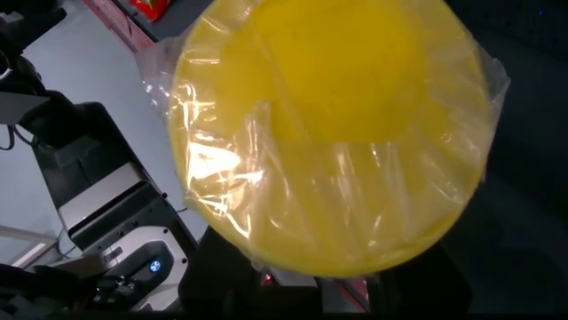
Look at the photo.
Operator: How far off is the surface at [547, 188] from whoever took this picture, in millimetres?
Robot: 253
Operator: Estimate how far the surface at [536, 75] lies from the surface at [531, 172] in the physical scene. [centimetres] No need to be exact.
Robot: 12
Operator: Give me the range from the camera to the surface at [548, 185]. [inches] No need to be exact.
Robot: 10
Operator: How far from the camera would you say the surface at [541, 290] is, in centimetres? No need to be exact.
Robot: 22
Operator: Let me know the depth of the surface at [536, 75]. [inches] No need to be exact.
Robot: 12
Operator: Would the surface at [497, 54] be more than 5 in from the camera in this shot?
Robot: yes
